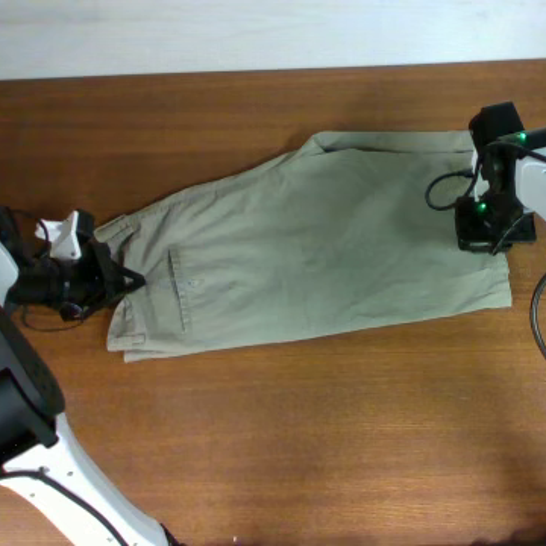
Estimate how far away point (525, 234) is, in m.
0.895
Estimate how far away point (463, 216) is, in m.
0.892
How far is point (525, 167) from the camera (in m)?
0.695
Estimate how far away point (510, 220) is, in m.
0.847
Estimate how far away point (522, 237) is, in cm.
89.3
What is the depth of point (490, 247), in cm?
89.8
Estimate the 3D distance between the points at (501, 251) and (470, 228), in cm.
5.6
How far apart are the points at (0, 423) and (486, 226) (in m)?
0.572
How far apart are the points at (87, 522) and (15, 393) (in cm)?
14.8
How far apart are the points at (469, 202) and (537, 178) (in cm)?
22.3
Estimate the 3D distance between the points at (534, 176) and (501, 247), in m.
0.230
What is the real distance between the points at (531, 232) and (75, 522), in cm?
61.2
